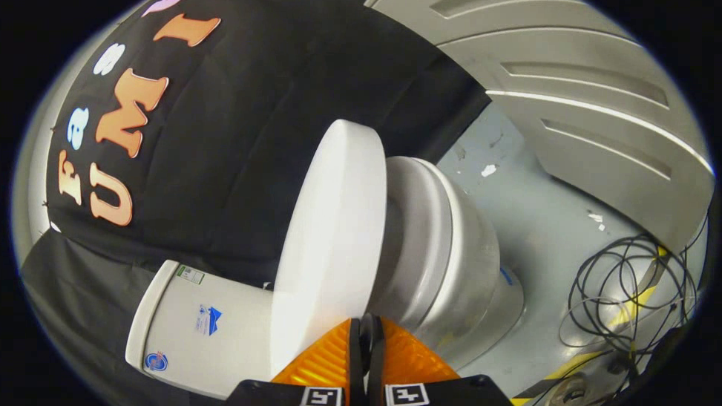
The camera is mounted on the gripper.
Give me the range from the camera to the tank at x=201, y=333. approx. 33.6 cm
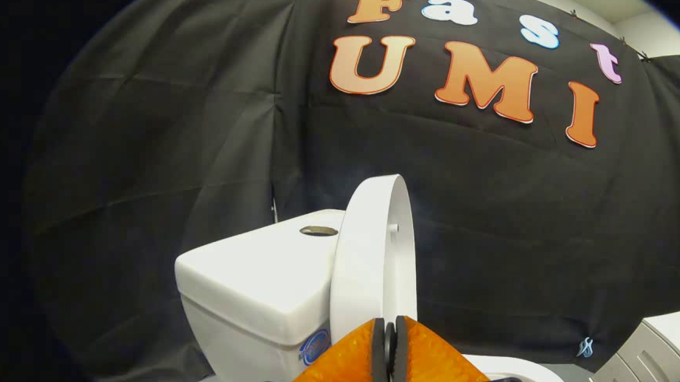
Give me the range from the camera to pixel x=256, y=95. approx. 103.7 cm
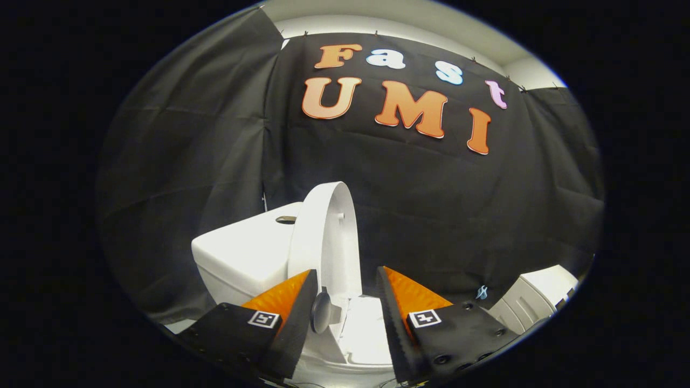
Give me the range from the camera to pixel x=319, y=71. approx. 89.9 cm
